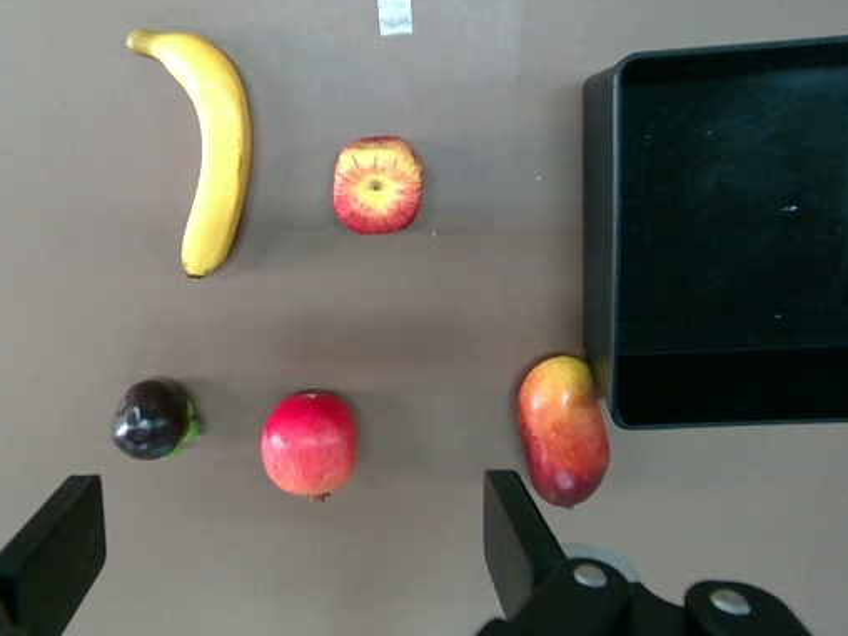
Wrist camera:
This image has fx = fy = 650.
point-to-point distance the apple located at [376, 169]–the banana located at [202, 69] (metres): 0.146
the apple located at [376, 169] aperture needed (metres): 0.060
